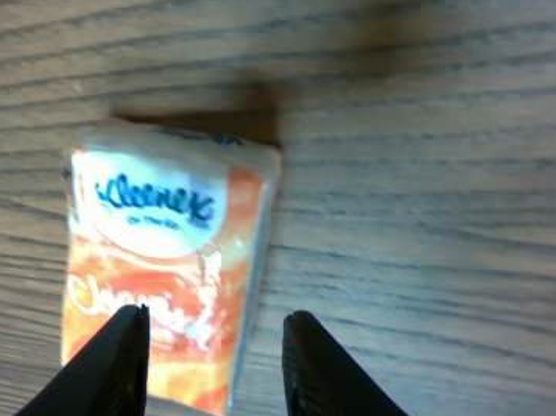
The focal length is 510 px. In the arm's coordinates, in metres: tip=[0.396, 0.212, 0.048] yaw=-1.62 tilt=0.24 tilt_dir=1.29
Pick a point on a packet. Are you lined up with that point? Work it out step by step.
Packet: at (175, 187)
Where the gripper would land: (244, 256)
Offset right in the image ≈ -0.016 m
Offset up in the image ≈ 0.018 m
Image right, in the arm's axes = (cos(yaw), sin(yaw)) = (cos(-1.62), sin(-1.62)) = (-0.049, -0.999)
Image up, in the arm's axes = (-sin(yaw), cos(yaw)) = (0.999, -0.049)
Move = offset right · image right + offset up · image up = -0.016 · (-0.049, -0.999) + 0.018 · (0.999, -0.049) = (0.019, 0.015) m
Target = tip + move = (0.396, 0.212) + (0.019, 0.015) = (0.415, 0.227) m
Distance to move = √(0.019² + 0.015²) = 0.024 m
Lined up (within 0.02 m)? 0.024 ≥ 0.02, so no
